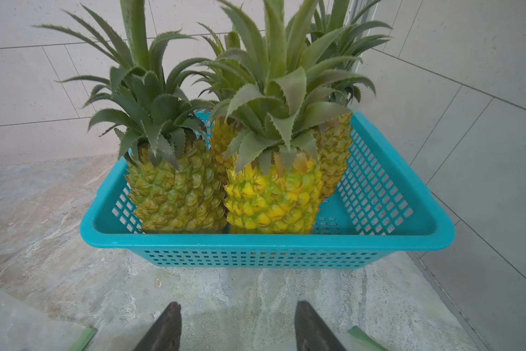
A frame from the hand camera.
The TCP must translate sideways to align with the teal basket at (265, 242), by 2.3 cm right.
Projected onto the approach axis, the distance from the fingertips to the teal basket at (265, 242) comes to 8.5 cm.
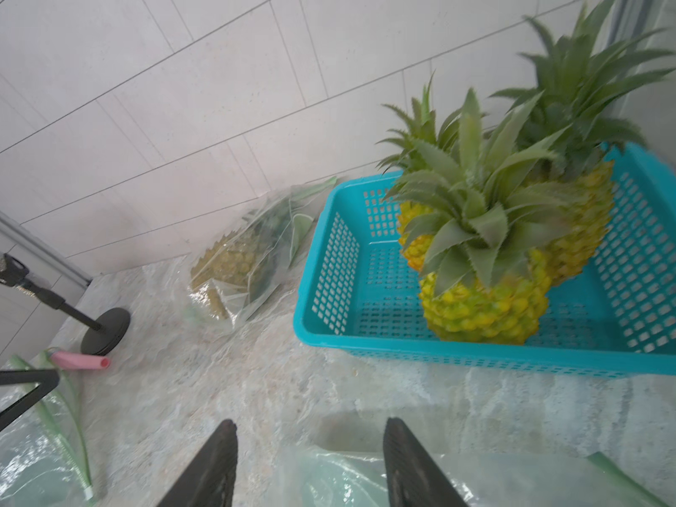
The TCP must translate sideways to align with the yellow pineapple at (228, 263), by 12.6 cm left.
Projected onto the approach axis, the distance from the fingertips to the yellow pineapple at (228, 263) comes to 32.3 cm.
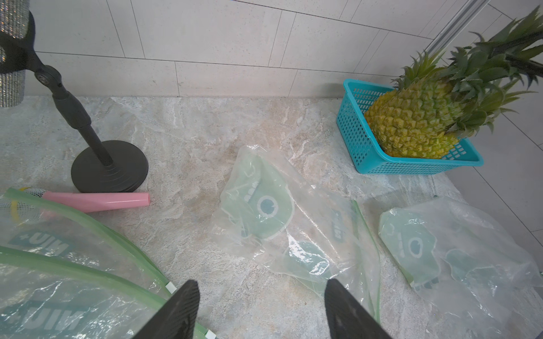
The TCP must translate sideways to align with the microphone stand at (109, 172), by 26.4 cm left.
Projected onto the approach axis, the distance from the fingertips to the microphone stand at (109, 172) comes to 23.1 cm.
